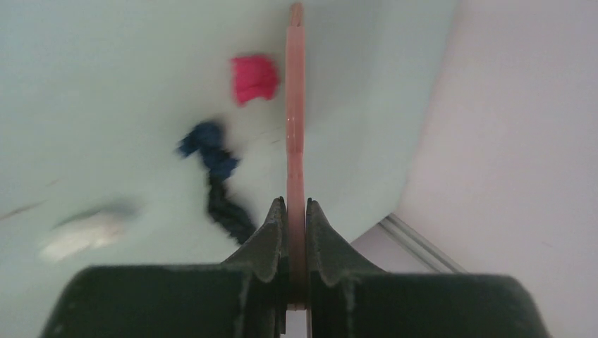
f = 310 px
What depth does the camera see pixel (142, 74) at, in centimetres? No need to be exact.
18 centimetres.
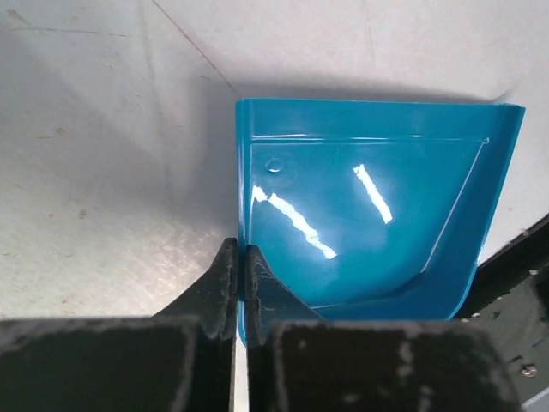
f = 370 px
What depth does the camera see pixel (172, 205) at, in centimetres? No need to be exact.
15 centimetres.
